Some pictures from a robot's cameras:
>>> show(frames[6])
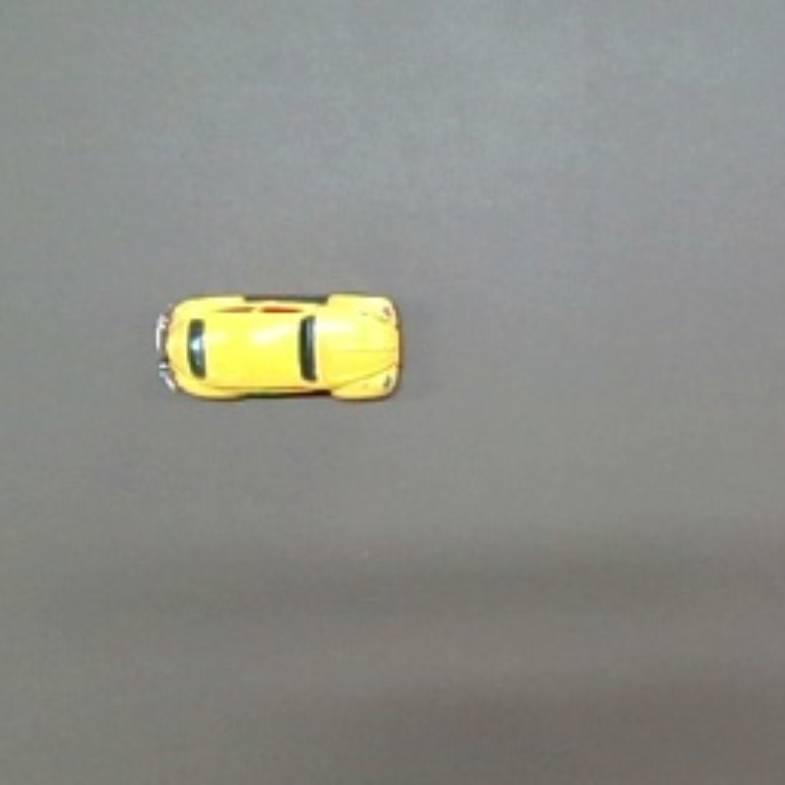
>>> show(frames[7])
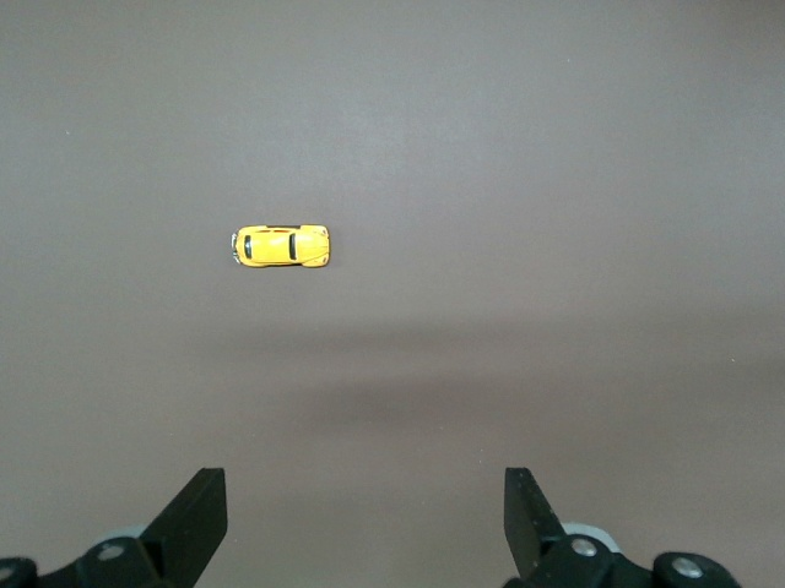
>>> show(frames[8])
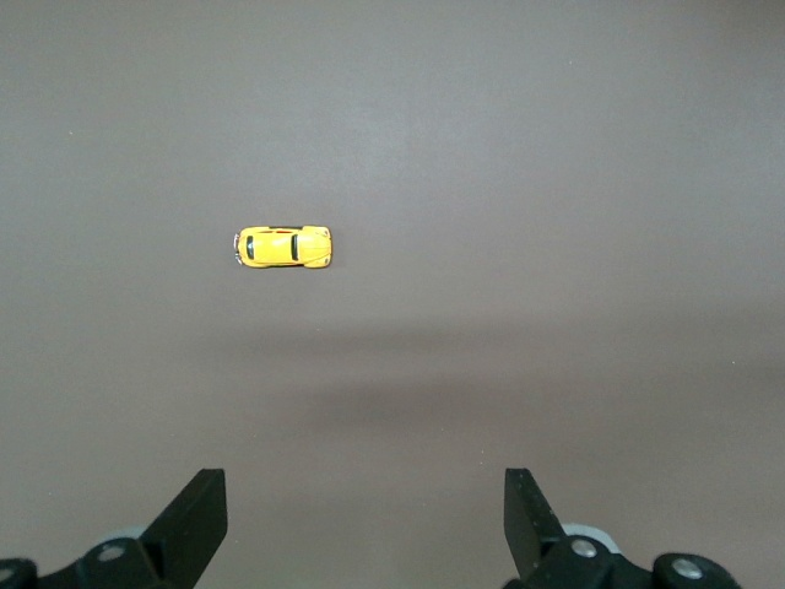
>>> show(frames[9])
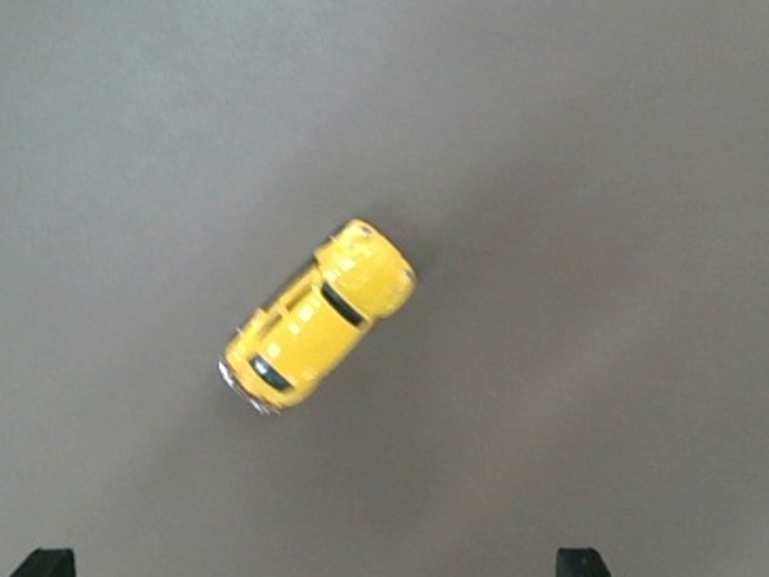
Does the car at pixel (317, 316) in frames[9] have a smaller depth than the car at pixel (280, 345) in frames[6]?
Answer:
yes
